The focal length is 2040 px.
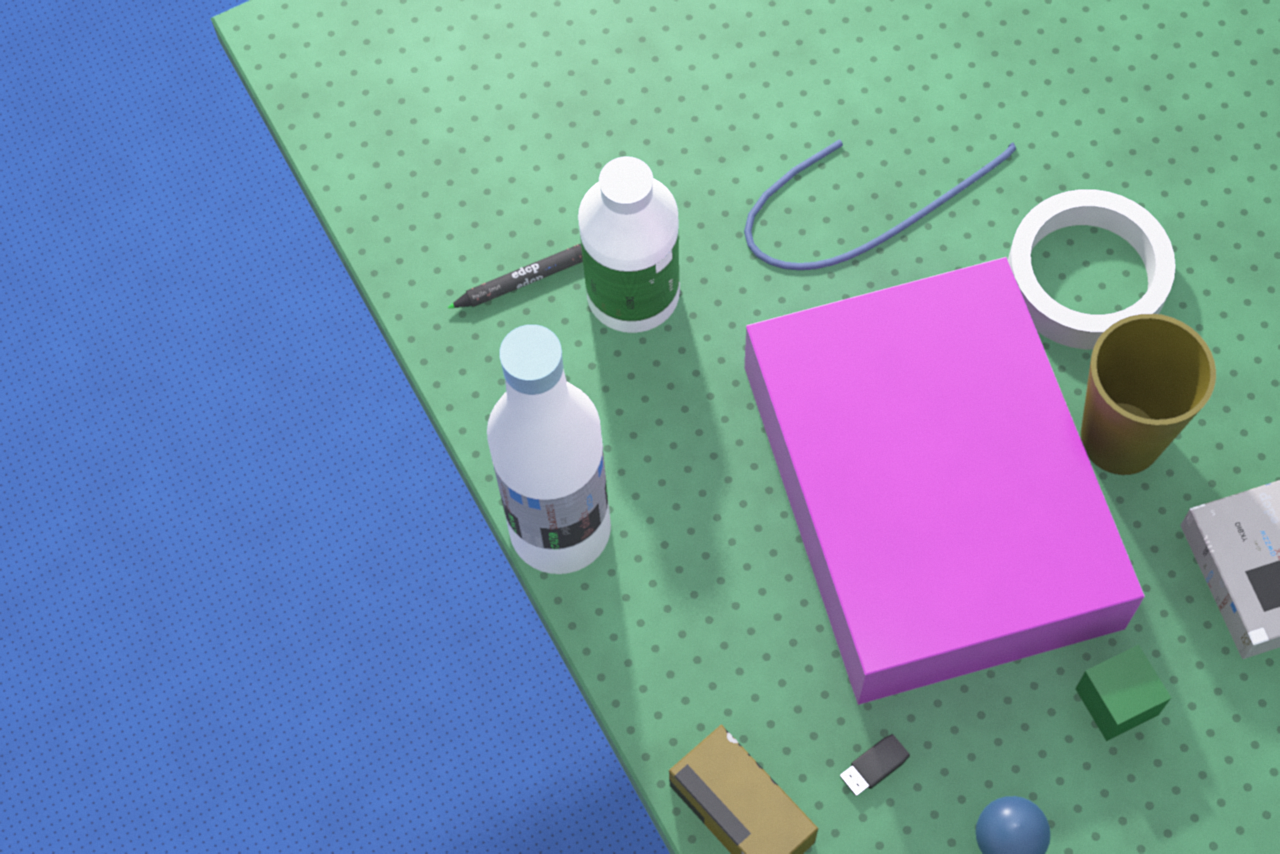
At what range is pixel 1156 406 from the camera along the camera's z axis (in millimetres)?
1207

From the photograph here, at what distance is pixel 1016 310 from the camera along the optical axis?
119.1 centimetres

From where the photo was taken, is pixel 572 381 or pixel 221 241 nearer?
pixel 572 381

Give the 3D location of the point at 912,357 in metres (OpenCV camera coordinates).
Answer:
(0.157, -0.040, 1.180)

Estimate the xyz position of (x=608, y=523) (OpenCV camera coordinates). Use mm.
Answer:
(-18, 56, 1185)

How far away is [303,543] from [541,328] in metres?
1.077

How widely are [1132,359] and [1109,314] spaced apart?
5.3 centimetres

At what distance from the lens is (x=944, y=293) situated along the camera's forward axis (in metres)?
1.196

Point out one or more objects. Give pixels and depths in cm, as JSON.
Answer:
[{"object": "box", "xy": [740, 799], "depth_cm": 109.9}, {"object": "bottle", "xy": [630, 247], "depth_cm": 116.7}]

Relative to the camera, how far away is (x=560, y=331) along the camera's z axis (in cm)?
125.8

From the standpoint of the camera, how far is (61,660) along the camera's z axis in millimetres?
1981

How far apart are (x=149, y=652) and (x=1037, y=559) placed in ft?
3.647

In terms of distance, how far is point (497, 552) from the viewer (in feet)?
6.613

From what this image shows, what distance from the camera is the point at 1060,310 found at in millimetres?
1228

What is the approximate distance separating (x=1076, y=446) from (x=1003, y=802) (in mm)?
205

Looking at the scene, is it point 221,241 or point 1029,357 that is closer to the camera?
point 1029,357

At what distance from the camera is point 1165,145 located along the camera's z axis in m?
1.301

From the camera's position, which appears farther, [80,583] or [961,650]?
[80,583]
